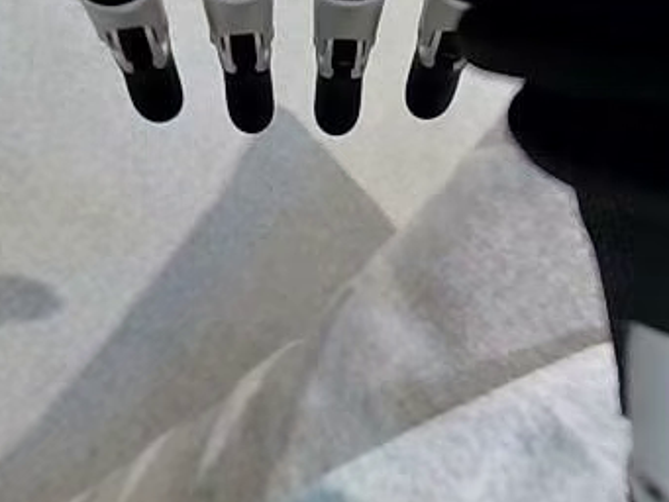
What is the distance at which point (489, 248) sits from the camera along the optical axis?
0.150 m

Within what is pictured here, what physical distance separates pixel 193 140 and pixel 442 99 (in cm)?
15.8

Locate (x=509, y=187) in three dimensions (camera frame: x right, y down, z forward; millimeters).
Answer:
(45, -16, 157)

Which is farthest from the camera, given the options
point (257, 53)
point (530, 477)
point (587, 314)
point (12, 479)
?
point (12, 479)

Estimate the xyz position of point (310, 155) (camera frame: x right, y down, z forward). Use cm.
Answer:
(-1.1, -4.6, 29.5)

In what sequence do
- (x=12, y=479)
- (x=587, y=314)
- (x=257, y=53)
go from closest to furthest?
(x=587, y=314), (x=257, y=53), (x=12, y=479)

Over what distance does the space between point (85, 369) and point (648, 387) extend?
0.885 ft

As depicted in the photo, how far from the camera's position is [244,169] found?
0.951ft

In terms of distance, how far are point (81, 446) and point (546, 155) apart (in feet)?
0.950

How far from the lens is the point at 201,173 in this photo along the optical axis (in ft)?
0.939

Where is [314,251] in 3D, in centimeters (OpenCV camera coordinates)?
(-1.0, 0.0, 29.7)

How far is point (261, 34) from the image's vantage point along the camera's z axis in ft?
0.487

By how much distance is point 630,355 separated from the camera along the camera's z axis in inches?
2.72

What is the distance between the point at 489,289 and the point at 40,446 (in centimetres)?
24.5

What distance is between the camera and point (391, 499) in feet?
0.346

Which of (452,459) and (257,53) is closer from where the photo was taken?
(452,459)

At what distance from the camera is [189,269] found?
28.8cm

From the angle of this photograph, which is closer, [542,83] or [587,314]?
[542,83]

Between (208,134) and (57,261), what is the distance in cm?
9.0

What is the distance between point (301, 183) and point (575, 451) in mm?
209

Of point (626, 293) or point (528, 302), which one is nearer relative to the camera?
point (626, 293)

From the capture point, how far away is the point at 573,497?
0.103m

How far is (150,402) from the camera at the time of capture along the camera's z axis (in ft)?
0.956
